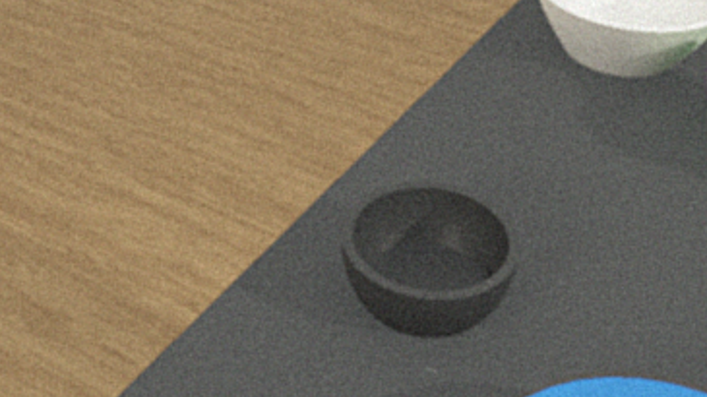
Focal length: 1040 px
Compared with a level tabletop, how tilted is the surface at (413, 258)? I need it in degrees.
around 0 degrees

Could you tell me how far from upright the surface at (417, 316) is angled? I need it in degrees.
around 11 degrees

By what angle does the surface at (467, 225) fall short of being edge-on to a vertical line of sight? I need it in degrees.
around 13 degrees

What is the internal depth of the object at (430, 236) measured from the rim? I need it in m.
around 0.022 metres

